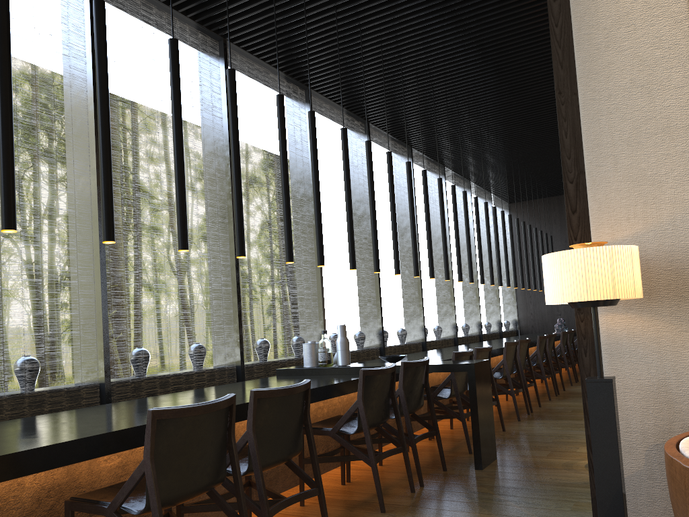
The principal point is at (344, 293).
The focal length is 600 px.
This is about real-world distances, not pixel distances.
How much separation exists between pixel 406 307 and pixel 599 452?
6709 millimetres

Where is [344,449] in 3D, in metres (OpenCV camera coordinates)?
(0.00, 1.07, 4.09)

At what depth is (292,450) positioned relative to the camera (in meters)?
2.91

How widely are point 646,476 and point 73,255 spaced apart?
377cm

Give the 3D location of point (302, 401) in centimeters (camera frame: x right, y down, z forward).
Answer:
(-21, 54, 296)

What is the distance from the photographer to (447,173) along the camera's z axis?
11.3m

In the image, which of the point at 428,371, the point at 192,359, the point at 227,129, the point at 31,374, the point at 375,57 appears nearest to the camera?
the point at 31,374

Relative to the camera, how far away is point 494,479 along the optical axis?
157 inches

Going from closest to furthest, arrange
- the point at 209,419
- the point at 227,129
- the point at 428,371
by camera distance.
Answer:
the point at 209,419, the point at 428,371, the point at 227,129

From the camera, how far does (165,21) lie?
520 cm

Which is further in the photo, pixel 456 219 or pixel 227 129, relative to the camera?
pixel 456 219

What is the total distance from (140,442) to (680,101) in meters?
2.79

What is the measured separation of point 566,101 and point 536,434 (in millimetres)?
3468

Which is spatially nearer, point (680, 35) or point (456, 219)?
point (680, 35)

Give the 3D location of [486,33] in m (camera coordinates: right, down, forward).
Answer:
(1.44, -2.64, 6.04)

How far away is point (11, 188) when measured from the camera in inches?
101

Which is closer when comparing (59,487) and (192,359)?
(59,487)

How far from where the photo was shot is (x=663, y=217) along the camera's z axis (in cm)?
261

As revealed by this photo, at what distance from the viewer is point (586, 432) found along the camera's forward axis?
108 inches

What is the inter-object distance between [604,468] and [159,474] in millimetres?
1741

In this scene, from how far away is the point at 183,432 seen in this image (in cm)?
224

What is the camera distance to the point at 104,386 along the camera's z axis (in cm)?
427

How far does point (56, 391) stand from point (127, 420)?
1.51 m
